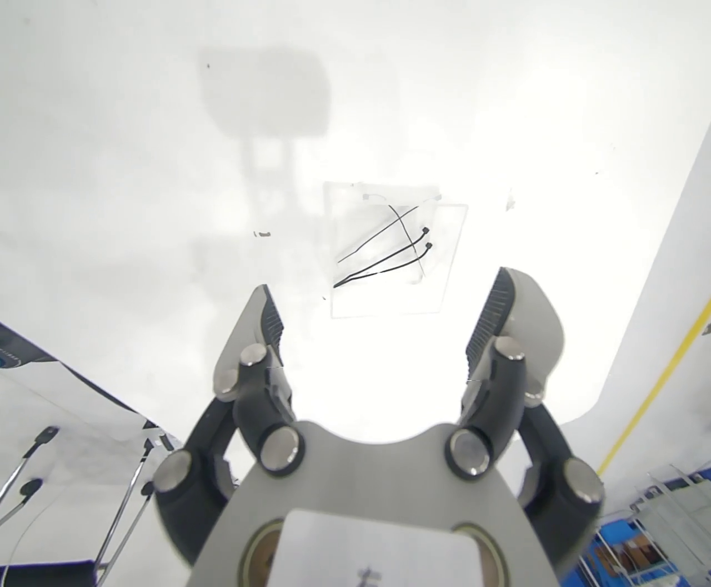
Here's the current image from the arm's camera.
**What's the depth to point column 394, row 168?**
19 centimetres

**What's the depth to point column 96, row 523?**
167 centimetres

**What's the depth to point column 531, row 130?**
19 centimetres

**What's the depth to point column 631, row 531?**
352 centimetres

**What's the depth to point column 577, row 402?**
43 centimetres

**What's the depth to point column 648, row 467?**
302 centimetres

